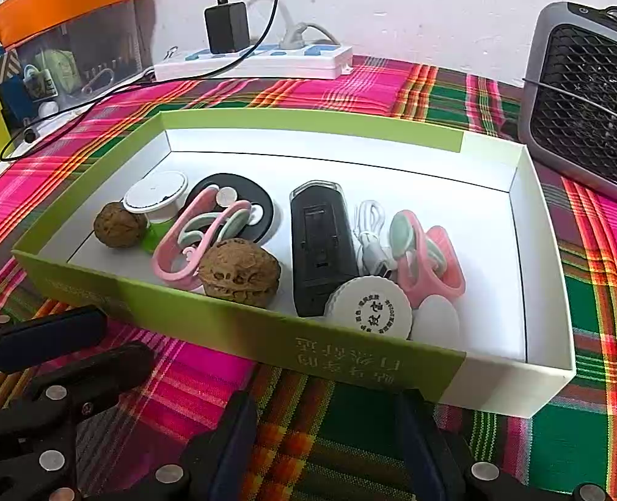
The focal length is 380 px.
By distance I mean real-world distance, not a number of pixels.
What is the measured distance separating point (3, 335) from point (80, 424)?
47 millimetres

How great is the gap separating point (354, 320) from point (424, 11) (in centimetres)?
45.2

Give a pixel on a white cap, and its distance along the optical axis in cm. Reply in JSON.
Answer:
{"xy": [369, 305], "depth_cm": 11.6}

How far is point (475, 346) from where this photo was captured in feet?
0.440

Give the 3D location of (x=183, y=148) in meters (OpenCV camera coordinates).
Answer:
(-0.091, -0.076, 0.259)

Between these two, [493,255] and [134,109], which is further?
[134,109]

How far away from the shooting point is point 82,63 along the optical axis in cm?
43.3

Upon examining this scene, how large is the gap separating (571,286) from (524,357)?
0.060 m

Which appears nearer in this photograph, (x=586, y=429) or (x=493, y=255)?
(x=586, y=429)

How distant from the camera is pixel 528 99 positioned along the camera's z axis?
0.732 feet

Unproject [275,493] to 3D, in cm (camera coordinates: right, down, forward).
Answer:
(-1.1, 7.6, 10.0)

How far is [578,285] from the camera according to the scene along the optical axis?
156mm

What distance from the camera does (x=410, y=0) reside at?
1.282 ft

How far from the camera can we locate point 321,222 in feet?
0.525

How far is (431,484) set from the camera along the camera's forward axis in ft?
0.229

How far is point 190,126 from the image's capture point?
0.245 m

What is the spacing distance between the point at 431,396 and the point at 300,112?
0.570 ft

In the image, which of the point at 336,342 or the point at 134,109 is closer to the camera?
the point at 336,342
